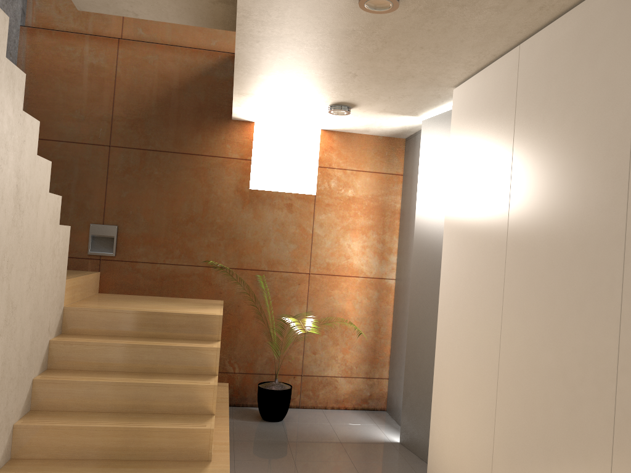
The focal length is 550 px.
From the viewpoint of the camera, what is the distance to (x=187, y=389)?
3.29m

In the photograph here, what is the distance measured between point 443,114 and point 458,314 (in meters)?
1.58

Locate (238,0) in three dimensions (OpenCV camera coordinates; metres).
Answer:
(-0.35, -1.07, 2.47)

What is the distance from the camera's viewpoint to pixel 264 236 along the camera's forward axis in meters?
4.87

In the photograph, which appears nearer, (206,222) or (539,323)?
(539,323)

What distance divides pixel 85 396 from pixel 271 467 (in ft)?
4.09

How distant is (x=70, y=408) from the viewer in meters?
3.18

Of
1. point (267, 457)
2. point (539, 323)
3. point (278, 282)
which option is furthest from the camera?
point (278, 282)

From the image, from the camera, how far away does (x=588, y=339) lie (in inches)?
79.4

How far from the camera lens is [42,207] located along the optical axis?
10.1 ft

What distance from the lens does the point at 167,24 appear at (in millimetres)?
4854

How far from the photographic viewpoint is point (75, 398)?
3182mm

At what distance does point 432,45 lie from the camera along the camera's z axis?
9.24 ft

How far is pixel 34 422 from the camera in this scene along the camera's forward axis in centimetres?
295

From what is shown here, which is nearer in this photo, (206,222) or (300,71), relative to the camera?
(300,71)

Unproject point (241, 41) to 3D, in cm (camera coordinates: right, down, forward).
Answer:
(-40, -106, 297)

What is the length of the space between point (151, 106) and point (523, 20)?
327 cm

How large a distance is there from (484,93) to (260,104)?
6.05 feet

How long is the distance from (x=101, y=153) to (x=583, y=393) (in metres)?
4.07

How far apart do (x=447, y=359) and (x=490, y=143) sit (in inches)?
50.4

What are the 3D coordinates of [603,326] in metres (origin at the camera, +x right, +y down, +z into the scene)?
(1.02, 0.32, 1.94)

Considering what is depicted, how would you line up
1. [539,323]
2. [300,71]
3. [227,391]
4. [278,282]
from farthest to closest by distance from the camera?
[278,282]
[227,391]
[300,71]
[539,323]

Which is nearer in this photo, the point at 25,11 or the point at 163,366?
the point at 163,366
